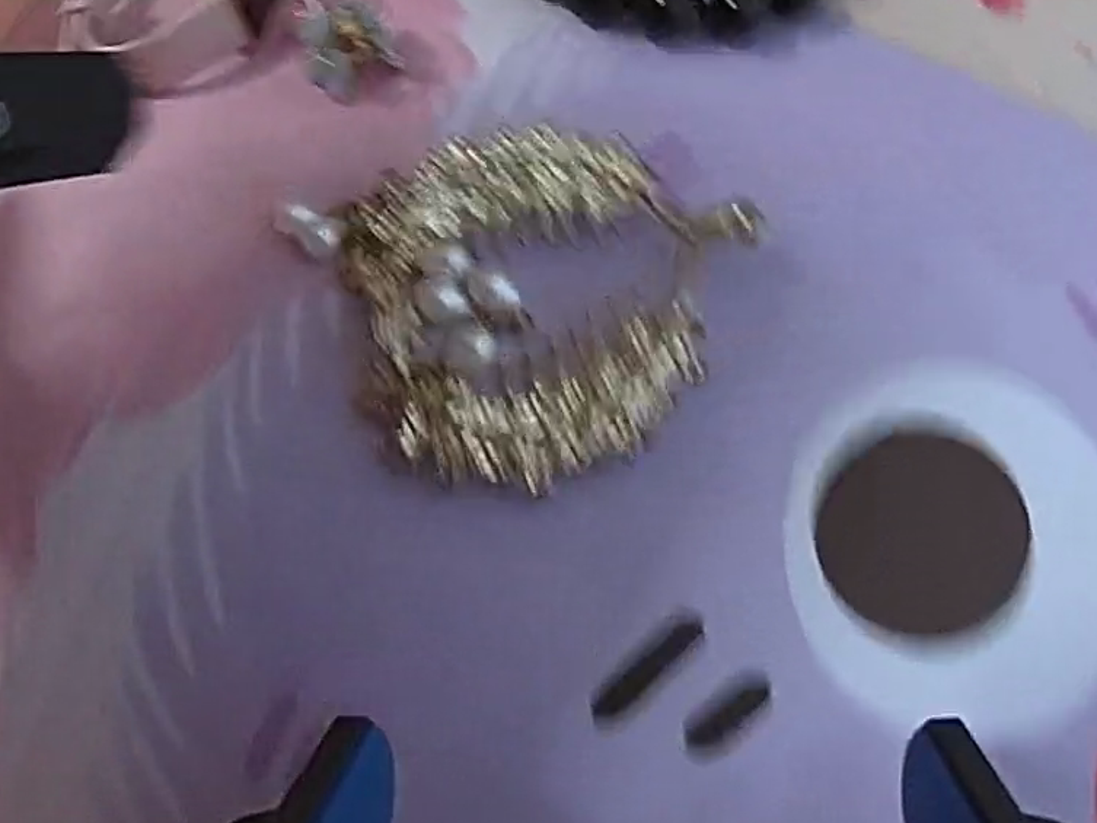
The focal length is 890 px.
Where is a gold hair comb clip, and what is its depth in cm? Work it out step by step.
Location: (485, 395)
Edges: (372, 369), (754, 207)
Apparent size = √((754 − 372)² + (369 − 207)²) = 415 px
Physical size ≈ 7.7 cm
Depth = focal length × physical size / apparent size = 890 × 7.7 / 415 = 16.5 cm
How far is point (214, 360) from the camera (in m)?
0.154
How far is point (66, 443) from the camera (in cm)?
14.8
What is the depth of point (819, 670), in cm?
14.1
